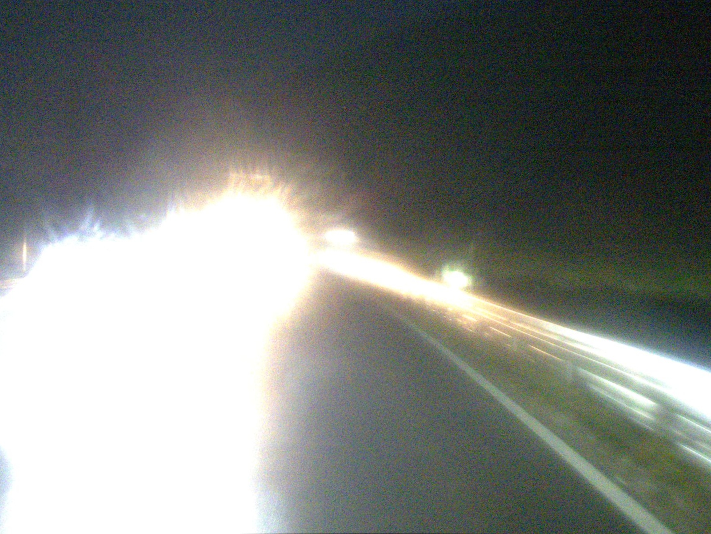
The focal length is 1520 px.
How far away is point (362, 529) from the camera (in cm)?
834

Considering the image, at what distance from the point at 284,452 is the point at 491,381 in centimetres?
642

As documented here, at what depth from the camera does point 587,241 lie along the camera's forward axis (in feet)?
116

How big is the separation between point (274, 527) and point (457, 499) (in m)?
1.38

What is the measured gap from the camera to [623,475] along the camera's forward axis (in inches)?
399

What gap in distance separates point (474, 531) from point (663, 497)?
1.43m

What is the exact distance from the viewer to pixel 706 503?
28.4 ft

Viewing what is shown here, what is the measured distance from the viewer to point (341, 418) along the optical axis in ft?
44.7

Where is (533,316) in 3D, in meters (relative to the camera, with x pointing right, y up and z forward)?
(3.33, -0.91, 28.34)

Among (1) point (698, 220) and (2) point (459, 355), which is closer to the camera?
(2) point (459, 355)

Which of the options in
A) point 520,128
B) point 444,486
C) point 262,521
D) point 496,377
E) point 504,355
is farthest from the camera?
point 520,128

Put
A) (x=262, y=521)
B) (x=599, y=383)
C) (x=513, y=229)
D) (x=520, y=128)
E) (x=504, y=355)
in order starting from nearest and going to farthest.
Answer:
(x=262, y=521) < (x=599, y=383) < (x=504, y=355) < (x=513, y=229) < (x=520, y=128)

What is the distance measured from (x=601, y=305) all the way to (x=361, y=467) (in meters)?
14.8

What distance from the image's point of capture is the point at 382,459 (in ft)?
36.0

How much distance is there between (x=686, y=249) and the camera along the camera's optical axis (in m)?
25.0

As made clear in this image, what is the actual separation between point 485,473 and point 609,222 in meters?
27.1

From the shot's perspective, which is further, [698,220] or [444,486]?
[698,220]

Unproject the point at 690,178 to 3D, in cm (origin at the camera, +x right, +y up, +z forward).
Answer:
(585, 154, 2659)

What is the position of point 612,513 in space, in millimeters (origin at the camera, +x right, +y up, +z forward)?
(1476, -1405, 8750)

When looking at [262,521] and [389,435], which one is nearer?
[262,521]

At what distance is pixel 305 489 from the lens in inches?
377

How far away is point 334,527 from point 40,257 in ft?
104

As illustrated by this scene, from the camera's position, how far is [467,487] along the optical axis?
9557mm
